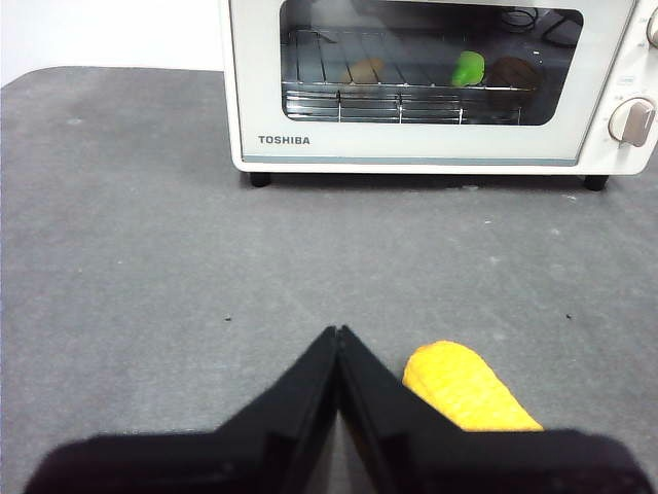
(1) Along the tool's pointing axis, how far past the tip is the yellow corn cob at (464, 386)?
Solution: Approx. 7.0 centimetres.
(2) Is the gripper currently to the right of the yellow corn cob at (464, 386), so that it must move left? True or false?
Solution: False.
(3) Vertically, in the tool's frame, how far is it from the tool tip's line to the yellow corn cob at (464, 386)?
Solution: 6.1 centimetres down.
